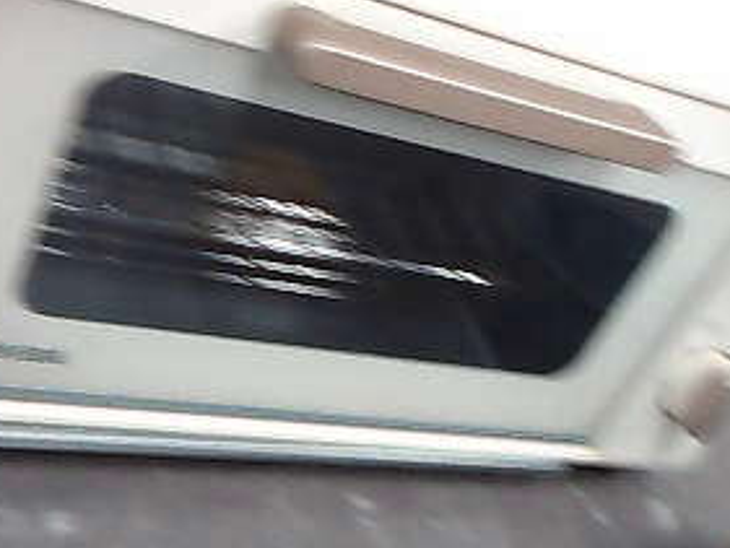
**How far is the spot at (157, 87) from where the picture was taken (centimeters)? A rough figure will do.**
Approx. 33 cm.

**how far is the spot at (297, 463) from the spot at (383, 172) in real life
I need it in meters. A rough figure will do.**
Approx. 0.15 m.

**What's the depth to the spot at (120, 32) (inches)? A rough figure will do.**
Approx. 12 in.

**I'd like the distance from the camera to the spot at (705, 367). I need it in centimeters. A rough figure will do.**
Approx. 49 cm.

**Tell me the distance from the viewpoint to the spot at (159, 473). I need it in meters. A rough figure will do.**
Approx. 0.44 m.

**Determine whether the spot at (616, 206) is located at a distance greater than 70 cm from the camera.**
Nope.

